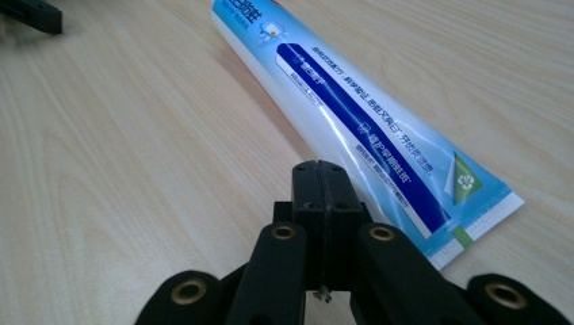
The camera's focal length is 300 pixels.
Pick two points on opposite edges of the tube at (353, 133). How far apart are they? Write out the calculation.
Physical size ≈ 17.4 cm
Endpoints: (215, 24), (481, 234)
Apparent size = √((481 − 215)² + (234 − 24)²) = 339 px
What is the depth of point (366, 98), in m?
0.131
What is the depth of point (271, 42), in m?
0.150
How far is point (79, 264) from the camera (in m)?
0.134
